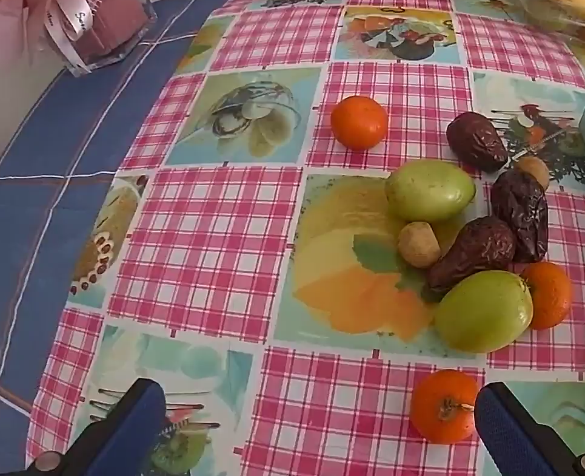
(1) Please give distance of the surface at 156,221 from the surface at 301,385.
Solution: Approx. 6.2 inches.
(2) Please give distance of the surface at 578,263 from the surface at 87,25.
Solution: Approx. 19.2 inches.
(3) Please give distance of the surface at 105,383 from the surface at 406,88.
Solution: Approx. 12.1 inches.
(4) What is the distance between the camera and the surface at 578,263?
Solution: Approx. 7.1 inches.
(5) what is the distance from camera to the surface at 156,221 minus the distance to the surface at 301,385
Solution: Approx. 3.0 inches.
(6) Say the depth of the surface at 406,88.
Solution: Approx. 10.8 inches.
